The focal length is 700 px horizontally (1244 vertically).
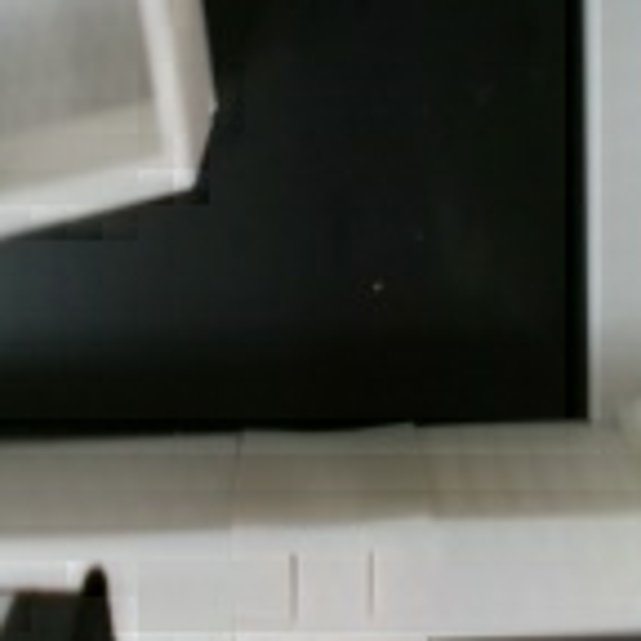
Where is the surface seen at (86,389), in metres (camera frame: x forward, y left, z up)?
(0.203, 0.066, -0.011)

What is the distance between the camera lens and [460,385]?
20.6 cm

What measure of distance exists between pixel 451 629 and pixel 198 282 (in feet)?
0.285

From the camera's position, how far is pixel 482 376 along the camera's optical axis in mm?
206

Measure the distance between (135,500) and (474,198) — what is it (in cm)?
10.3

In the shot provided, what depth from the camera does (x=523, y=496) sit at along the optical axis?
186mm

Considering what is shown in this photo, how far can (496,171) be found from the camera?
19.3 cm

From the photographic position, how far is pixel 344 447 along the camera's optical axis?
0.660ft

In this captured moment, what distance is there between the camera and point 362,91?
0.187 meters

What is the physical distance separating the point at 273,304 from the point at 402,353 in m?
0.038

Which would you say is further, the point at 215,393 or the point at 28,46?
the point at 215,393

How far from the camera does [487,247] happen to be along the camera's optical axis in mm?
198

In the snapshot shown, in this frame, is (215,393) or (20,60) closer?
(20,60)

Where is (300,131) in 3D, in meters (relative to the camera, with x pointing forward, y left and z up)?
(0.189, 0.005, 0.029)

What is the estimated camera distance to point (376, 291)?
0.654 feet

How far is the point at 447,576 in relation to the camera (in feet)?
0.603

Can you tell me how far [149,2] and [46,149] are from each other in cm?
5.2

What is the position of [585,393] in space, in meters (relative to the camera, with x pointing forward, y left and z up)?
(0.208, -0.079, -0.012)

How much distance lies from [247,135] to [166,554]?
6.4 cm

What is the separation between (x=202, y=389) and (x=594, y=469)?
0.111 metres
